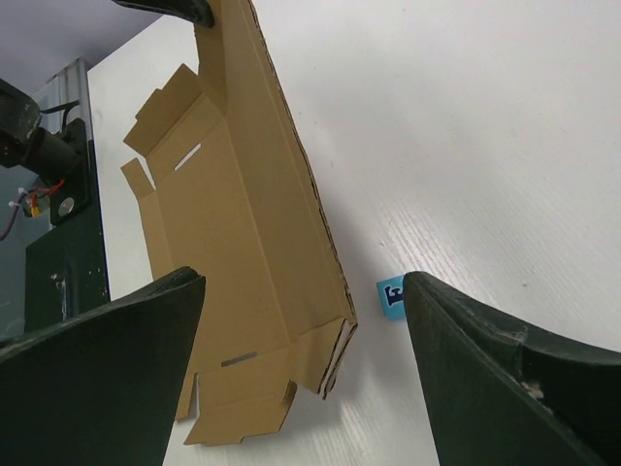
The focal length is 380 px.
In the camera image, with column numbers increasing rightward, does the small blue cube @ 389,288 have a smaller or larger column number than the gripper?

larger

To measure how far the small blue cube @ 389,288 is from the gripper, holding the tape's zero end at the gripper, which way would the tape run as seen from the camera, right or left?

right

